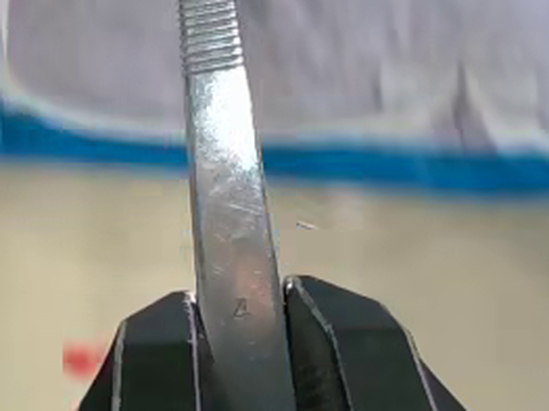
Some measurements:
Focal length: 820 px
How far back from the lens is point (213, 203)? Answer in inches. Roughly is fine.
4
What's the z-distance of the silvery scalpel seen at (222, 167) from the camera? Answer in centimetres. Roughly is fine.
11
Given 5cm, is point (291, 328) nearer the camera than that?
No
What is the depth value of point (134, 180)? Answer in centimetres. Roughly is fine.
13
